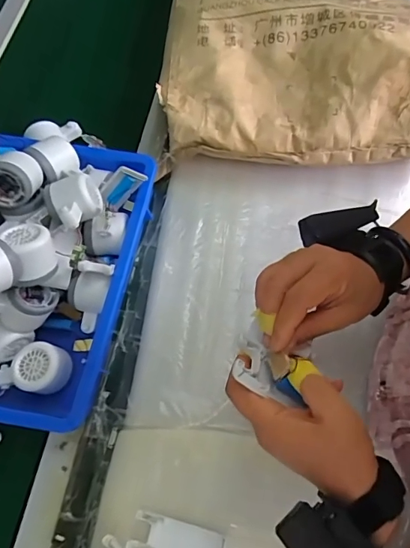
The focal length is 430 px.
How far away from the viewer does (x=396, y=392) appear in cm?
33.3

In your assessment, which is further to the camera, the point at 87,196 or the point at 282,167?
the point at 282,167

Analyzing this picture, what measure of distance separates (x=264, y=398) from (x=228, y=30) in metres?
0.56

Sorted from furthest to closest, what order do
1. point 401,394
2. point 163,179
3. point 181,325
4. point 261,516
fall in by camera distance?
1. point 163,179
2. point 181,325
3. point 261,516
4. point 401,394

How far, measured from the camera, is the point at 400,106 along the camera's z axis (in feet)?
1.85

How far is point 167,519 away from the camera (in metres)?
0.51

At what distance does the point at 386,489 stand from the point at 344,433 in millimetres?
52

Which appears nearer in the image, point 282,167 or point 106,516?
point 106,516

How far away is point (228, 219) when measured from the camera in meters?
0.63

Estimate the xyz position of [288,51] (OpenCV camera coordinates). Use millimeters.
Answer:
(128, -338, 613)

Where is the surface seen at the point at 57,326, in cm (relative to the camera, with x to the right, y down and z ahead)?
(-19.4, 6.7, 60.0)

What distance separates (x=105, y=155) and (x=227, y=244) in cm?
21.6

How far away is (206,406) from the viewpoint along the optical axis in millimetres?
557

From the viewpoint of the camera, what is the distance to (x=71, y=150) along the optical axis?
58.5 cm

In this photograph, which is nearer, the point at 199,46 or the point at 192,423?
the point at 192,423

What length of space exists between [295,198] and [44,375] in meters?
0.41

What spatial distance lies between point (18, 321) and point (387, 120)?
1.839ft

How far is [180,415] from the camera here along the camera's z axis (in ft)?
1.82

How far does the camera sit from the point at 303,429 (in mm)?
298

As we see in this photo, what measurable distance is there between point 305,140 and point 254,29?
193 mm

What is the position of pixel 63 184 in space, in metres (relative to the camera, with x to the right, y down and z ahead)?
(-0.178, -0.116, 0.555)

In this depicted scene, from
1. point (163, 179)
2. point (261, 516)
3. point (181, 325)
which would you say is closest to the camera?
point (261, 516)

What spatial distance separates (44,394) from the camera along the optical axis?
56.8 centimetres
